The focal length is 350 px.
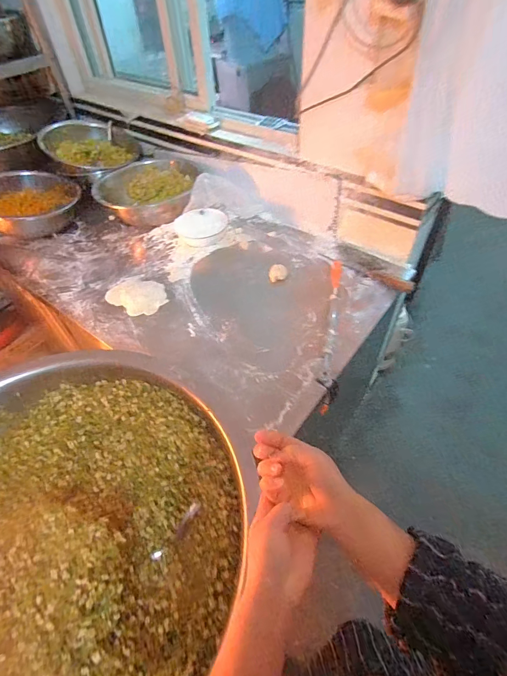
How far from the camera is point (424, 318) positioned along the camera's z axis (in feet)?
5.320

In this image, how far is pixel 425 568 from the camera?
0.345 meters

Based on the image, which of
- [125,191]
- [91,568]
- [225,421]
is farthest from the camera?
[125,191]

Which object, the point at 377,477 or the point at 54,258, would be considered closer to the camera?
the point at 54,258

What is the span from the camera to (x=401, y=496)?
143.9cm

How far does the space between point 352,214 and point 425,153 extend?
264 millimetres

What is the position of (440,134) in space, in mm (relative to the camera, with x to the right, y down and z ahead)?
(410, -447, 764)

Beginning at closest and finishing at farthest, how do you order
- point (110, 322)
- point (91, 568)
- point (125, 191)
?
point (91, 568) → point (110, 322) → point (125, 191)

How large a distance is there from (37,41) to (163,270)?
48.11 inches

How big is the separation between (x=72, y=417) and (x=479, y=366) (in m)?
1.486

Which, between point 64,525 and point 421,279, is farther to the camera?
point 421,279

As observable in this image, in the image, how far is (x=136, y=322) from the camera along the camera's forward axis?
0.918m

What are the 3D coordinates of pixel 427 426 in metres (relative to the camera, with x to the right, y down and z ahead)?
(0.792, 0.401, 1.584)

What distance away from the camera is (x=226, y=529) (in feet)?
1.979

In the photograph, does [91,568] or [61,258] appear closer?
[91,568]

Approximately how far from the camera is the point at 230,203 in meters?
1.234

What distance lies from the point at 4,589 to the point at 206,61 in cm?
147.7

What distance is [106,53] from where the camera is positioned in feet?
4.696

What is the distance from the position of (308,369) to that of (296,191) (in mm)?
639

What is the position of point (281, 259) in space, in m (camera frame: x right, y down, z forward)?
(0.086, -0.240, 1.062)

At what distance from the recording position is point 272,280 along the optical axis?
0.998 meters

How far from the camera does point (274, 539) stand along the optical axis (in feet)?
1.171

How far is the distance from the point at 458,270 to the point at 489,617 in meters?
1.341
